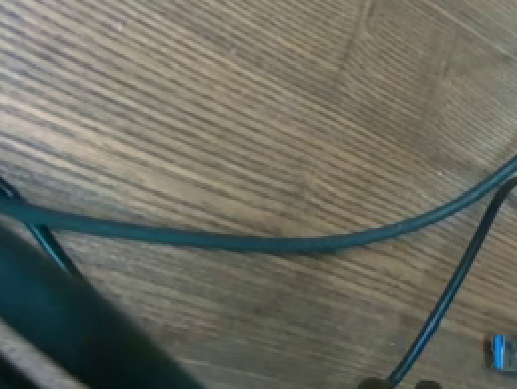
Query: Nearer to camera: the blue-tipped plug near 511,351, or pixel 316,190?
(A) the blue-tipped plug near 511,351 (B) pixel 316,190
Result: (B) pixel 316,190
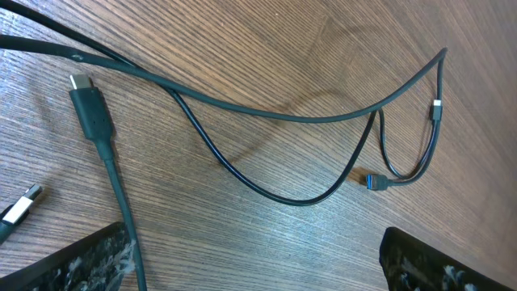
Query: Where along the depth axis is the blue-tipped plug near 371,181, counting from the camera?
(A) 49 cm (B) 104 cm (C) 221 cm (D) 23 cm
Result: (D) 23 cm
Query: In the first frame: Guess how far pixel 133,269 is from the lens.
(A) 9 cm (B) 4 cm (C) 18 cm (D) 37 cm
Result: (C) 18 cm
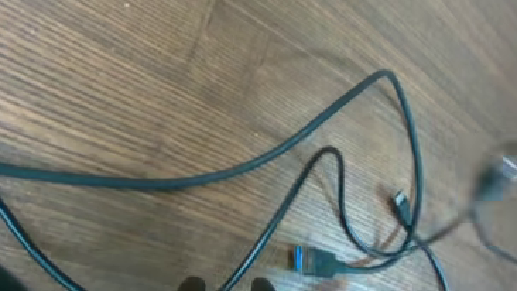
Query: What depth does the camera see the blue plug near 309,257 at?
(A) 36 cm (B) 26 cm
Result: (B) 26 cm
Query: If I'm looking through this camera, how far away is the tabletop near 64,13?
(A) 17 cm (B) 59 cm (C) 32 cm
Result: (A) 17 cm
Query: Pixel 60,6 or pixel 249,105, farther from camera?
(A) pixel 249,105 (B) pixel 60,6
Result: (A) pixel 249,105
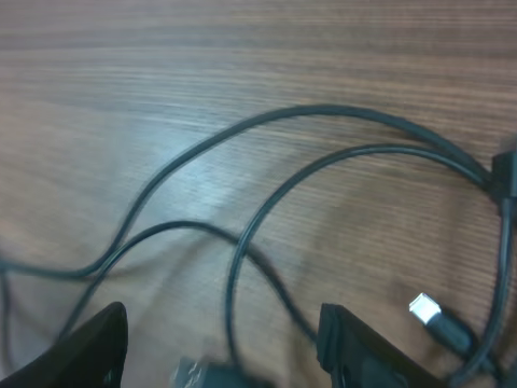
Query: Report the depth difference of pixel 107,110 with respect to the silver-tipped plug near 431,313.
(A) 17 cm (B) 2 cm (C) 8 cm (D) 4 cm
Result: (C) 8 cm
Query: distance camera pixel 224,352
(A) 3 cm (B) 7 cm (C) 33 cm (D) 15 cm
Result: (D) 15 cm
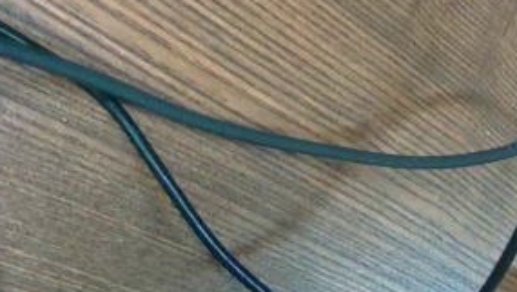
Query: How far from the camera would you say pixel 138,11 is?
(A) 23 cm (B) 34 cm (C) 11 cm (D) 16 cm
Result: (D) 16 cm
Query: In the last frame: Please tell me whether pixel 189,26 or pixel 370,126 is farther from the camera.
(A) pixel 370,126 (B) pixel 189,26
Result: (A) pixel 370,126
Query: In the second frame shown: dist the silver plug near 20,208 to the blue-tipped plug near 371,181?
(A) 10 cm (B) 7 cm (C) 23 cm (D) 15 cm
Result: (C) 23 cm
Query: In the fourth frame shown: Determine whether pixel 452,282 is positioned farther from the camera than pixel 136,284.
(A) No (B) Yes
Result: (A) No
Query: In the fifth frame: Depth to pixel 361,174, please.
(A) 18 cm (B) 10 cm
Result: (A) 18 cm
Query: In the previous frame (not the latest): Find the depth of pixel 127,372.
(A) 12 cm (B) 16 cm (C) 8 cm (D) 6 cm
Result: (B) 16 cm
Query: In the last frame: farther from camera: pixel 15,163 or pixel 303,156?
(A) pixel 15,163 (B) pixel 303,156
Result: (B) pixel 303,156
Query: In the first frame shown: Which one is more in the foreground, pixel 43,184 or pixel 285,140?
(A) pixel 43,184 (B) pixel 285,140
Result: (A) pixel 43,184
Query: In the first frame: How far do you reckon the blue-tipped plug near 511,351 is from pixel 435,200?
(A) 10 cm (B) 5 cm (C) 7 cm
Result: (C) 7 cm
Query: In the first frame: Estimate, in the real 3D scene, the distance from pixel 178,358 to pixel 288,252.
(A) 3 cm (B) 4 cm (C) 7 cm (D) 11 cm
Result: (B) 4 cm
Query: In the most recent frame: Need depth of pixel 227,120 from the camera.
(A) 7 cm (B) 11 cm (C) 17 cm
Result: (C) 17 cm
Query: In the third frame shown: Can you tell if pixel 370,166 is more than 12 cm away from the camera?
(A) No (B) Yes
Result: (B) Yes
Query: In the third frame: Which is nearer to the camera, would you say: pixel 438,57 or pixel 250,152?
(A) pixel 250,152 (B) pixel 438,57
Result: (A) pixel 250,152
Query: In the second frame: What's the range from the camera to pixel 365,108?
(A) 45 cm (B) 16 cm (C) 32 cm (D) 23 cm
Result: (D) 23 cm
